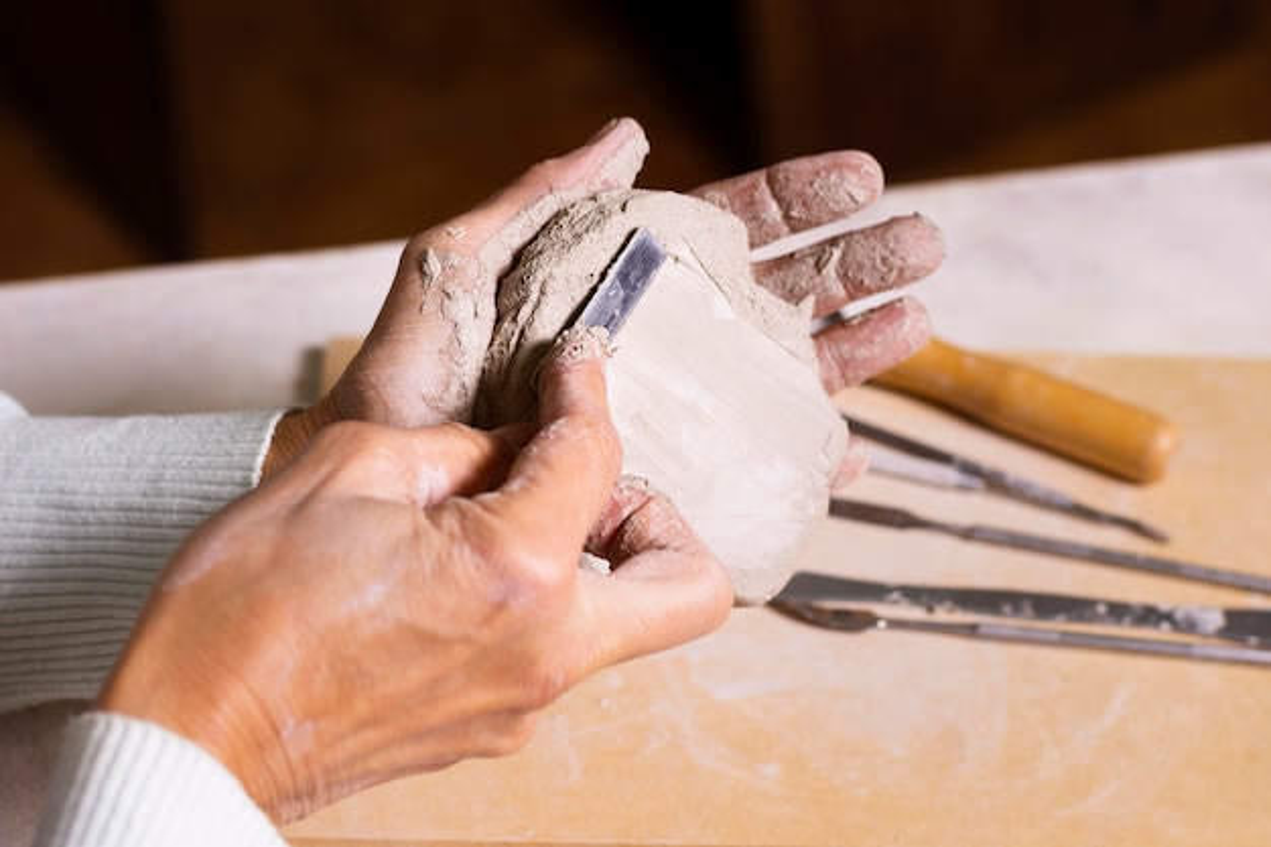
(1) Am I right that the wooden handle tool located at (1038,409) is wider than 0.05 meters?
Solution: no
